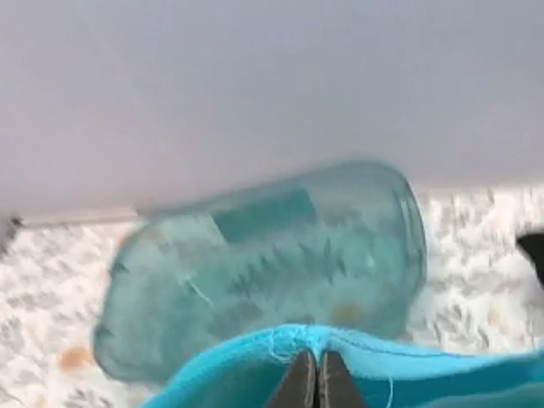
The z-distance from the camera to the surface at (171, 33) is 802 mm.
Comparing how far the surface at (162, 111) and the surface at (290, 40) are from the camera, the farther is the surface at (162, 111).
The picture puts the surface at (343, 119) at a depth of 822 mm.
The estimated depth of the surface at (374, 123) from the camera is 813 mm.
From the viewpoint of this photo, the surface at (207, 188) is 979 mm away.
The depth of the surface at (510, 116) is 752 mm.
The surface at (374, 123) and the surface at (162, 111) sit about 274 mm from each other.
